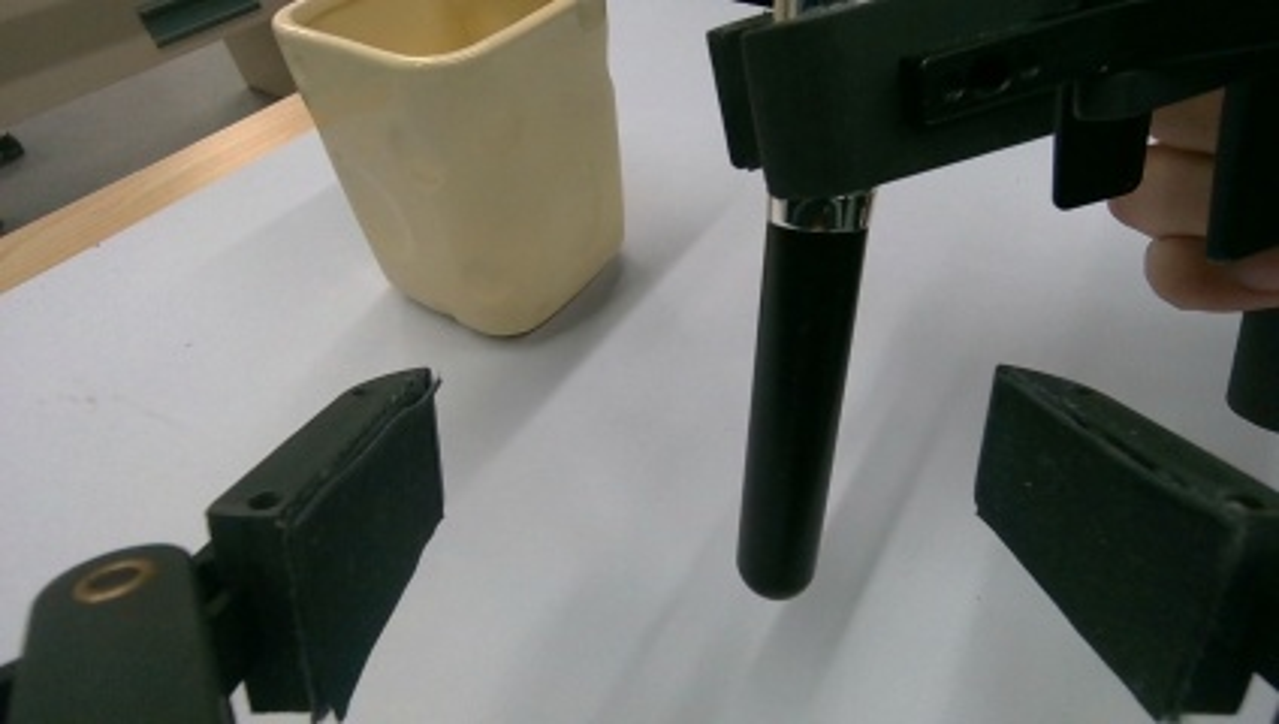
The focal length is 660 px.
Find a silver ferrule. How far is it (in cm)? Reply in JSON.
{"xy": [837, 215], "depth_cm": 9.6}
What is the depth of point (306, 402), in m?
0.234
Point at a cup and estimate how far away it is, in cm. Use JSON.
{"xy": [453, 88], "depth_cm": 17.1}
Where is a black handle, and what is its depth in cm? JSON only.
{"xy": [809, 257], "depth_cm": 10.0}
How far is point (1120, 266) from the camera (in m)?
0.260
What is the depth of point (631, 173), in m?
0.324
